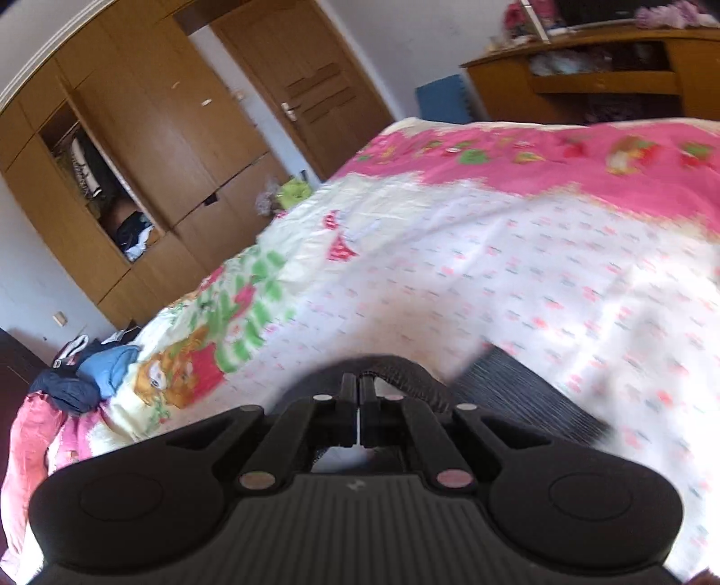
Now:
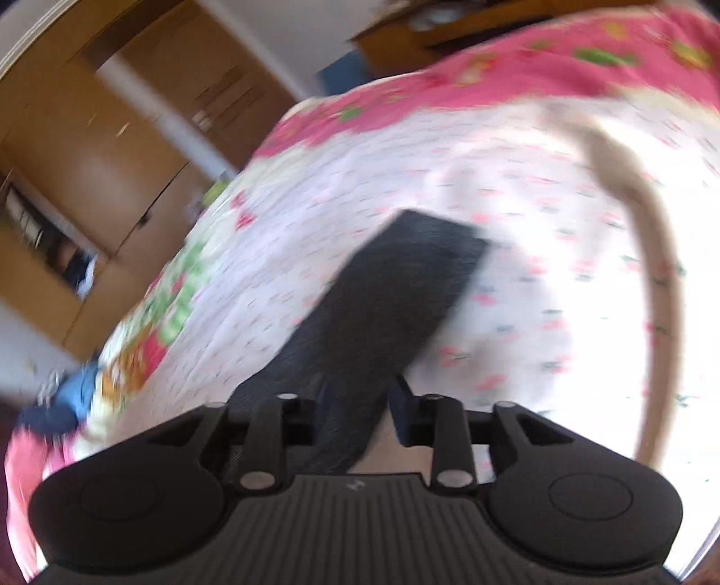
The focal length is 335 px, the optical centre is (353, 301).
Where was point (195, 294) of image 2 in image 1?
[271, 323]
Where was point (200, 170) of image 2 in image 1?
[279, 162]
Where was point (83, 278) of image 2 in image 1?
[135, 243]
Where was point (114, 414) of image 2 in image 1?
[145, 414]
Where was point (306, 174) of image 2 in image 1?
[426, 221]
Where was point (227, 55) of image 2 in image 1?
[324, 50]
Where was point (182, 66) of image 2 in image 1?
[276, 51]
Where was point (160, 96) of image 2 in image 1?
[249, 77]
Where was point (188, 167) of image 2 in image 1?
[267, 156]
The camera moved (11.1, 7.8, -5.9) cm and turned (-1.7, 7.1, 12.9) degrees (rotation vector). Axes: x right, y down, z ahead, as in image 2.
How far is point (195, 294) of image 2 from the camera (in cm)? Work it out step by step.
Same point in image 1: (271, 323)
Lens distortion: too large to triangulate
Depth by eye: about 62.7 cm
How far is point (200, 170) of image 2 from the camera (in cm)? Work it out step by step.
Same point in image 1: (279, 162)
Lens distortion: too large to triangulate
Depth by eye: about 202.8 cm
